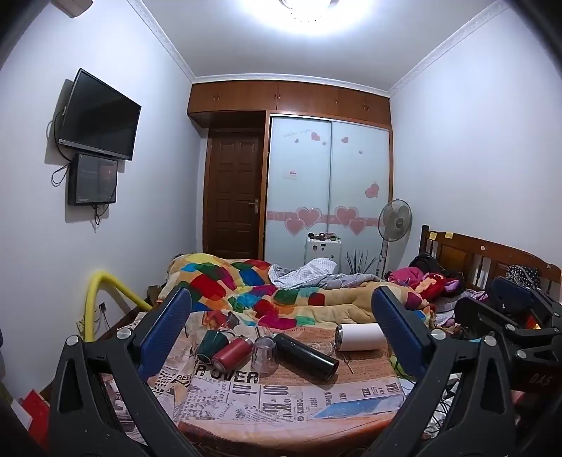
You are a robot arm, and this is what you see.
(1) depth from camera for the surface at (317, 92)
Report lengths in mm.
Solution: Roughly 2224 mm
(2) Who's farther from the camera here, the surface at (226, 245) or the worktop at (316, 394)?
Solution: The surface at (226, 245)
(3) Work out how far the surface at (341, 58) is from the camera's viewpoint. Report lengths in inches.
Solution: Roughly 64.9 in
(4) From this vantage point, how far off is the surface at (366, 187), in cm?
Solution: Roughly 240.2 cm
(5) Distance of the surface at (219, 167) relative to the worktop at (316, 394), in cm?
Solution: Roughly 303.7 cm
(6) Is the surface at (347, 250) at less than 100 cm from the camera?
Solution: No
